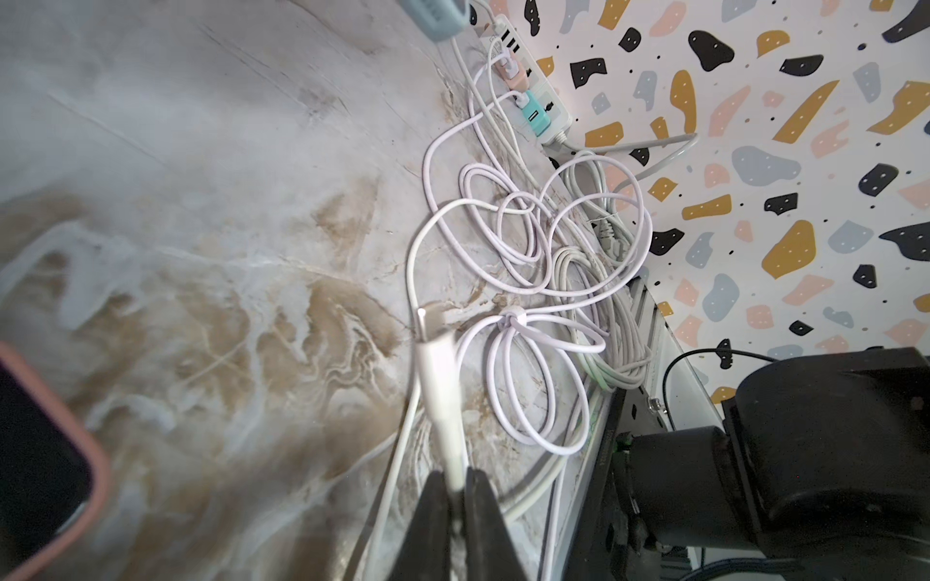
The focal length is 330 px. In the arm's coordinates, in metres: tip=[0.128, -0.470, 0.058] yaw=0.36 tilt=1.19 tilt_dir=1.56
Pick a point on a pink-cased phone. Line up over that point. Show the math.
Pink-cased phone: pixel (82, 442)
Going straight down, the gripper lands at: (384, 495)
Gap right in the image ≈ -0.083 m
Gap up in the image ≈ 0.004 m
Image right, in the arm's axes = (cos(yaw), sin(yaw)) = (cos(0.36), sin(0.36)) = (0.936, 0.352)
Image up, in the arm's axes = (-sin(yaw), cos(yaw)) = (-0.352, 0.936)
Move = gap right × image right + gap up × image up = -0.083 × (0.936, 0.352) + 0.004 × (-0.352, 0.936) = (-0.079, -0.025) m
Goal = tip + move = (0.128, -0.470) + (-0.079, -0.025) = (0.049, -0.495) m
Length of the move = √((-0.079)² + (-0.025)²) = 0.083 m
Lined up already (within 0.02 m)? 0.083 ≥ 0.02, so no
